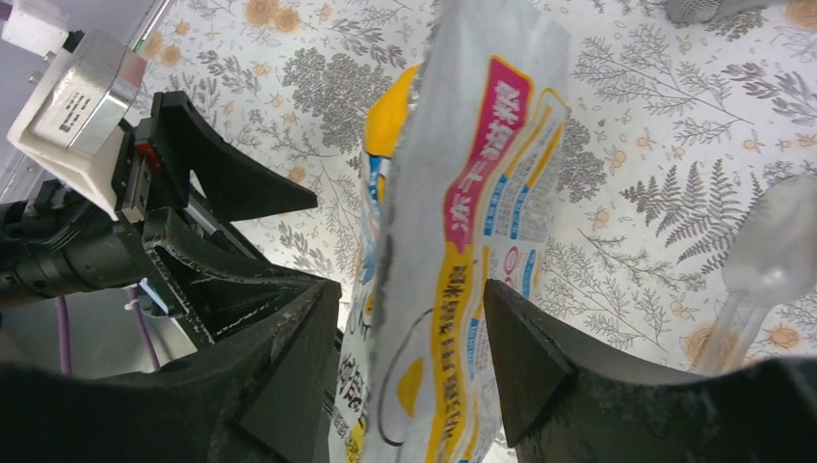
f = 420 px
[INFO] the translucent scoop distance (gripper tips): 14.8 inches
